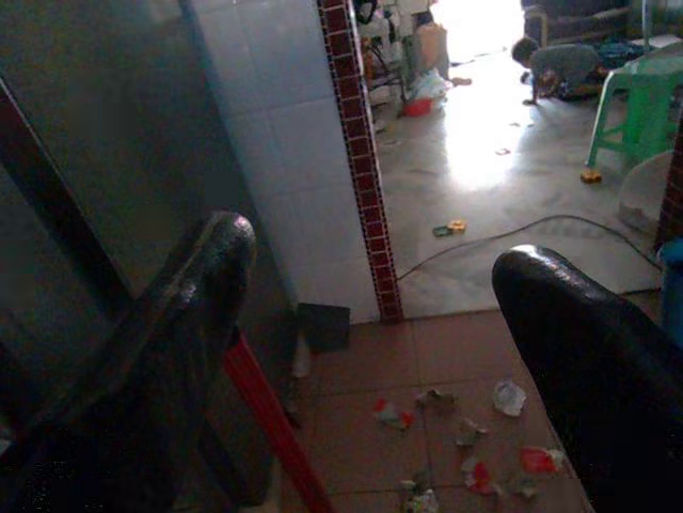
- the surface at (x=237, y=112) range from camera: 112.2 cm.
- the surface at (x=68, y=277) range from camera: 59.3 cm.
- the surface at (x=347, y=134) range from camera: 113.5 cm.
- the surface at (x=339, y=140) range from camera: 114.6 cm.
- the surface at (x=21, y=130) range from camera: 49.4 cm.
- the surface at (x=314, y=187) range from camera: 121.3 cm.
